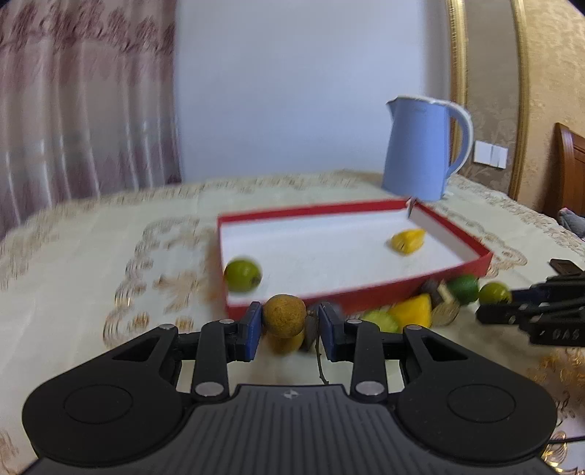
- Which sideways nudge to the blue kettle is the risky one with the green round fruit near 242,274 nearby, right or left from the camera's view?
- left
- If we want the blue kettle and the green round fruit near 242,274 less likely to touch, which way should the green round fruit near 242,274 be nudged sideways in the picture, left or right?
- left
- Trimming the image from the bottom edge upward, which of the green round fruit near 242,274 or the blue kettle stays visible longer?
- the blue kettle
